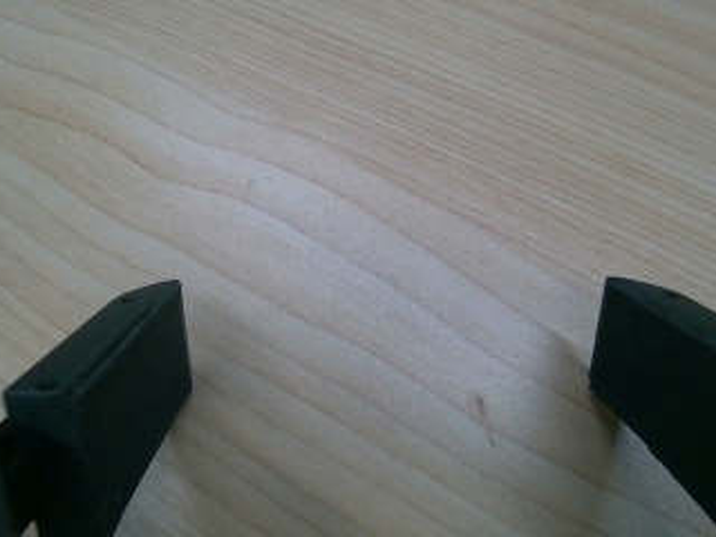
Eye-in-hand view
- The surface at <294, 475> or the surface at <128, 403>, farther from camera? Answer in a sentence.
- The more distant is the surface at <294, 475>.
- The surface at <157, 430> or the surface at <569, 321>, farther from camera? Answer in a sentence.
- The more distant is the surface at <569, 321>.
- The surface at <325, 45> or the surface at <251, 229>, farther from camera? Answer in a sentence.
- The more distant is the surface at <325, 45>.
